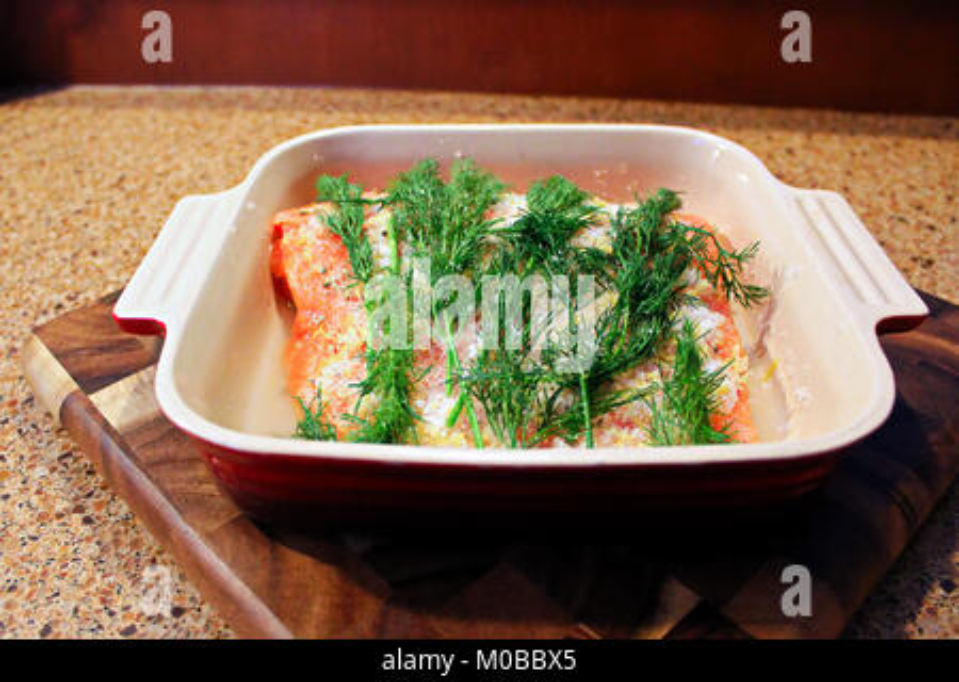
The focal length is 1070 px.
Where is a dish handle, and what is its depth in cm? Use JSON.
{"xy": [177, 263], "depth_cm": 39.8}
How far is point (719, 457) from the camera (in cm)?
32.1
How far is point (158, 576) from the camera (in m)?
0.385
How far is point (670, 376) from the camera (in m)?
0.400
